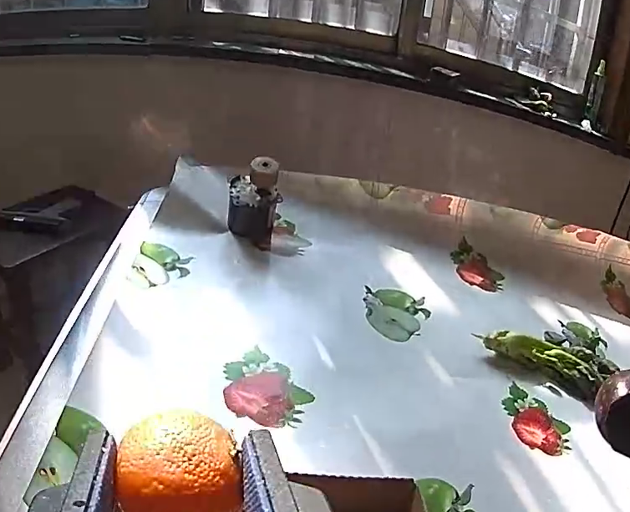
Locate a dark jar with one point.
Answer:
[253,207]

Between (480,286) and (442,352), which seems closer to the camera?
(442,352)

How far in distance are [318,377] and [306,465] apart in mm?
98

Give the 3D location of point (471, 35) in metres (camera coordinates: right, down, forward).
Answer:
(0.466, -0.607, 1.300)

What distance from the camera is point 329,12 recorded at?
4.213 ft

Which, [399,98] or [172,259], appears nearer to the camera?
[172,259]

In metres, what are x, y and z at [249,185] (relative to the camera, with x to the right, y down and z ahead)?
(-0.076, -0.083, 0.604)

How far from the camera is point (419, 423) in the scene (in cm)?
42.1

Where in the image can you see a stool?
(40, 257)

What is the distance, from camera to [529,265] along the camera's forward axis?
69.5 centimetres

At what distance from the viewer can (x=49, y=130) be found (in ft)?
3.952

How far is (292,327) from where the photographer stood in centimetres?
49.5

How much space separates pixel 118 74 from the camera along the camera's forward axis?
3.794 feet

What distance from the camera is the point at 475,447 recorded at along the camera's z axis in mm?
409

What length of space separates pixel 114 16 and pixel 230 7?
0.311 metres

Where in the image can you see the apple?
[629,388]

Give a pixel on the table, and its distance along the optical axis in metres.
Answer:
(349, 332), 0.508 metres

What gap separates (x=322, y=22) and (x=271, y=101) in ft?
0.973

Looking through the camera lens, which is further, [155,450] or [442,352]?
[442,352]

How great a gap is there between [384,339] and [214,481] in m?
0.418

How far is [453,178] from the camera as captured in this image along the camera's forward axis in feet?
4.436
